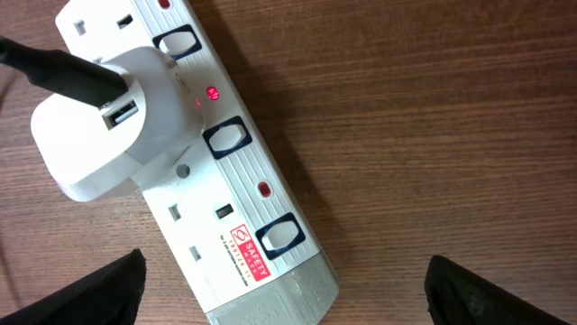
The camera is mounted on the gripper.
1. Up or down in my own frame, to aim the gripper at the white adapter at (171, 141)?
Move the gripper up.
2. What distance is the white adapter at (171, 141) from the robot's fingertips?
Around 0.067 m to the white adapter at (171, 141).
